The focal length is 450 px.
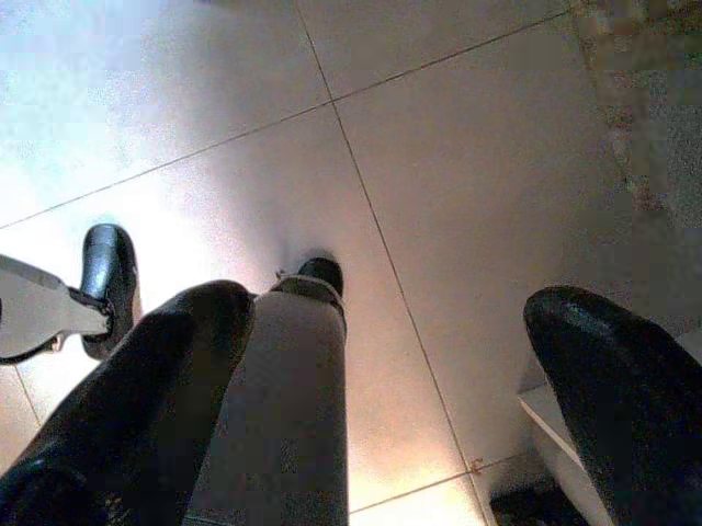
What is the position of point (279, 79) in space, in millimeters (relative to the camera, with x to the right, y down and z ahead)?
(-95, -236, 586)

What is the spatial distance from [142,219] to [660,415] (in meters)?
0.642

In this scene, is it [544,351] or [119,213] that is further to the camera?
[119,213]

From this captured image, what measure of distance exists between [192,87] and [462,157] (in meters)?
0.373

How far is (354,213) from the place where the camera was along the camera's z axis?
60.0cm

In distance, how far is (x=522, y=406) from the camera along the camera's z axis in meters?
0.622

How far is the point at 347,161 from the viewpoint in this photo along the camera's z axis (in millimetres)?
593

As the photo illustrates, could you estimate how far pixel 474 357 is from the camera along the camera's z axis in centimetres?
61.9

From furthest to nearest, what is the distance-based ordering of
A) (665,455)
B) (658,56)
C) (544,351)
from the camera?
(658,56)
(544,351)
(665,455)

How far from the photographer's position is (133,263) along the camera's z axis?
0.612m

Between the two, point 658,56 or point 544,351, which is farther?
point 658,56

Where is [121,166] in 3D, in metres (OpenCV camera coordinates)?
(-0.314, -0.125, 0.602)

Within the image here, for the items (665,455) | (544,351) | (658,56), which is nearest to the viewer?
(665,455)

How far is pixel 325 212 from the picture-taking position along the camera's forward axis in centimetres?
60.0

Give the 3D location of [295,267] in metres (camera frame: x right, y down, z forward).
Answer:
(-0.075, 0.015, 0.608)

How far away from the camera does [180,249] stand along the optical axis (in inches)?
23.97

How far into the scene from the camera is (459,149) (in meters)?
0.589

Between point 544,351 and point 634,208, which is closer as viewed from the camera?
point 544,351

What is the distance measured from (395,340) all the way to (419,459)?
0.599 feet

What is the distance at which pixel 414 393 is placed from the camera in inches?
24.70

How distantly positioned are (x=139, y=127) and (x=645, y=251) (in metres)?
0.714

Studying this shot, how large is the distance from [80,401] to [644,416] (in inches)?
3.18

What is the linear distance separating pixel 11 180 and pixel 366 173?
491mm
